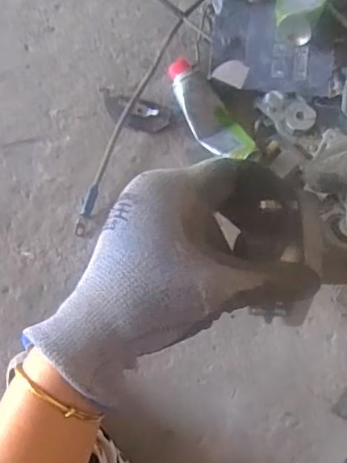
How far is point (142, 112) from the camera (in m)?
0.865
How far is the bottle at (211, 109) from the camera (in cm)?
86.2
